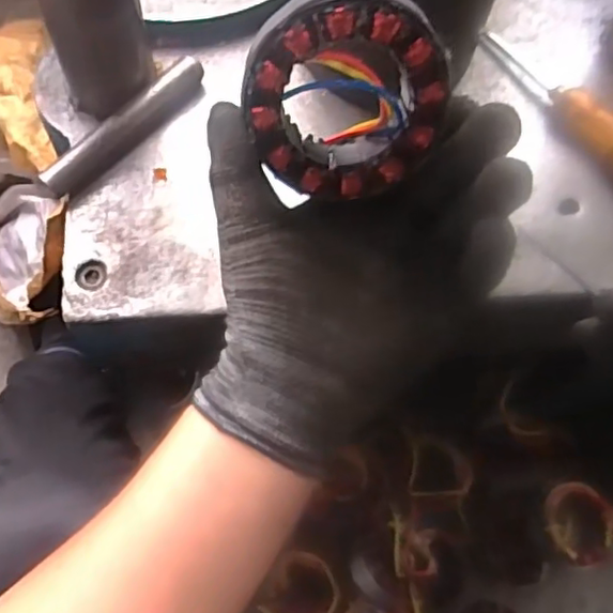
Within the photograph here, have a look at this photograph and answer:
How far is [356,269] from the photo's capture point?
11.62 inches

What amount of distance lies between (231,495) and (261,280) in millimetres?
93

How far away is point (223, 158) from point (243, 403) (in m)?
0.107

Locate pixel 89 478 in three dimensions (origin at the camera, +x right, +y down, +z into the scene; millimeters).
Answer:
(-128, 99, 364)

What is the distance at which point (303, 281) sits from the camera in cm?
28.5

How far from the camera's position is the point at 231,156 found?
0.284 metres

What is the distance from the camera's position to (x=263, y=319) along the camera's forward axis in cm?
28.0

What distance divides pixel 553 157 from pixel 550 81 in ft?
0.196

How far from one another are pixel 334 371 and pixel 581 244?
0.247 meters

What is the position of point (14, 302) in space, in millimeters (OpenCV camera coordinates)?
(-338, -4, 716)

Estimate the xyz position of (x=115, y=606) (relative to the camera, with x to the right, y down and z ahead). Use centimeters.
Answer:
(-8.1, 12.4, 26.1)

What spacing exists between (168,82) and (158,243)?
11.7 cm

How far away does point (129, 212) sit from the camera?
44.1 centimetres

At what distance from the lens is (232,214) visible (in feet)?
0.947

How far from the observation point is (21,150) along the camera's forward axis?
1.934 ft

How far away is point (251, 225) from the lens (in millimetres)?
287

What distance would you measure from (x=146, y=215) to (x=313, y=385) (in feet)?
0.702

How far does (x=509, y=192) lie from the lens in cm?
27.7
